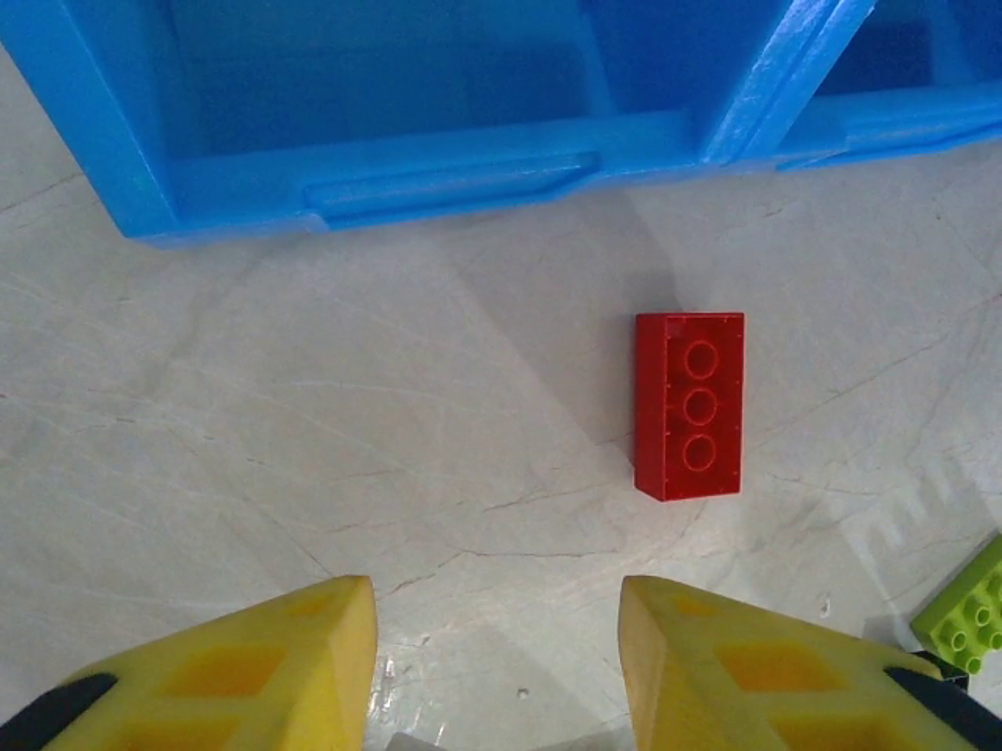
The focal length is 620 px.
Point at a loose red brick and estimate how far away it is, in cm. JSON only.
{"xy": [688, 404], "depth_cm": 21.1}
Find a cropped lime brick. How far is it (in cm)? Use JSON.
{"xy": [973, 603], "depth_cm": 27.0}
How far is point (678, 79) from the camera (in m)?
0.174
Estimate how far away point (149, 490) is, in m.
0.185
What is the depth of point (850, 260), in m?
0.247
